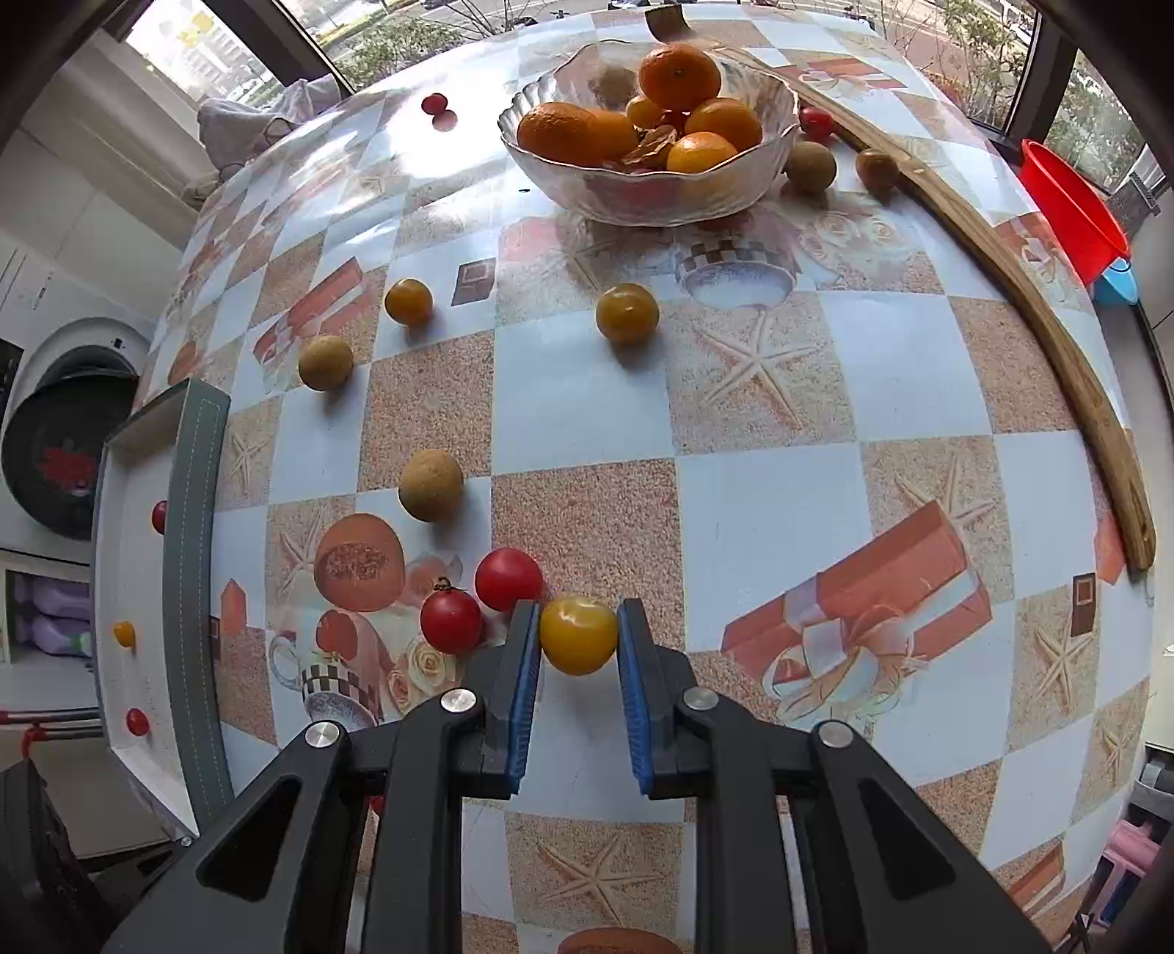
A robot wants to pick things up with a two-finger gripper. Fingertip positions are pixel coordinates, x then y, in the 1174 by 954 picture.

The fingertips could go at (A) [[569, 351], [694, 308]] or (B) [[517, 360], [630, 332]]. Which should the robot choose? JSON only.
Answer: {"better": "A", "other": "finger_hits_object"}

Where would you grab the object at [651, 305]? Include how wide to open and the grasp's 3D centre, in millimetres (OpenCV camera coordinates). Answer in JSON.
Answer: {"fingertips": [[573, 340], [688, 312]], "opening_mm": 44, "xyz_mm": [20, -64, 155]}

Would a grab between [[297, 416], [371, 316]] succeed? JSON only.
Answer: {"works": true}

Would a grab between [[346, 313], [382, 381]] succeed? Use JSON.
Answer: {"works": false, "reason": "slips"}

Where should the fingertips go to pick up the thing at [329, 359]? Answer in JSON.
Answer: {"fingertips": [[309, 402], [365, 341]]}

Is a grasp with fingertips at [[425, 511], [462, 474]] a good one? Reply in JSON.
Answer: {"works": false, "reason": "too_narrow"}

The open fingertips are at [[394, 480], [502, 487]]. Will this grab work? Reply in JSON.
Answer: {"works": true}

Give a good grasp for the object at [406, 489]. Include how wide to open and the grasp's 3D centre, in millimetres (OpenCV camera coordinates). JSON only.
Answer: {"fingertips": [[420, 550], [468, 429]], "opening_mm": 48, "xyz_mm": [-48, -4, 161]}

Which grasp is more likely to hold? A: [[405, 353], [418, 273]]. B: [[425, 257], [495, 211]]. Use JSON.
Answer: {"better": "A", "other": "misses"}

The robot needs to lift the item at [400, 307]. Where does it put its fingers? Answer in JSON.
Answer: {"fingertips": [[408, 344], [423, 277]]}

